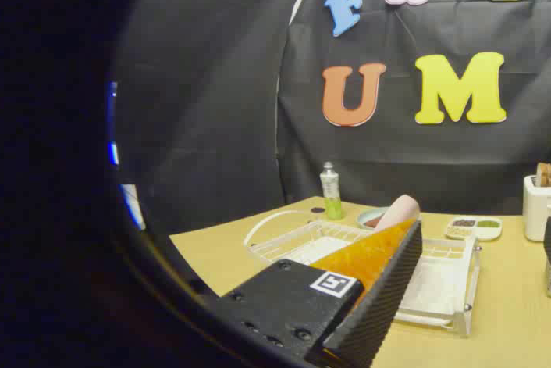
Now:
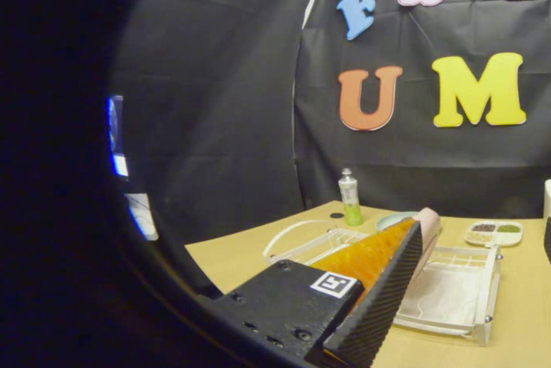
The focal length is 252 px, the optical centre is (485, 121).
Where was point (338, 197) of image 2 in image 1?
[319, 191]
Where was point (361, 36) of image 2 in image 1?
[347, 33]
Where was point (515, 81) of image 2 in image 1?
[496, 80]
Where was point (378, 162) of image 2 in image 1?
[360, 158]
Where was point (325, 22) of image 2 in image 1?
[313, 18]
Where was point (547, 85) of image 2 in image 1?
[527, 85]
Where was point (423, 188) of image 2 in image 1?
[403, 184]
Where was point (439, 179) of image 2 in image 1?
[418, 175]
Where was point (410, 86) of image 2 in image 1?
[392, 83]
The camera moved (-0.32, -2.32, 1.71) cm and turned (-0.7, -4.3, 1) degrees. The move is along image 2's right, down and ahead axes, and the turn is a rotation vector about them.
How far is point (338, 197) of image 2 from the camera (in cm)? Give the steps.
In image 1: (319, 191)
Lens distortion: too large to triangulate
Estimated depth ~ 98.3 cm
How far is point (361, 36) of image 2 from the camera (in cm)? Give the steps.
In image 1: (347, 33)
Lens distortion: too large to triangulate
Estimated depth ~ 100.6 cm
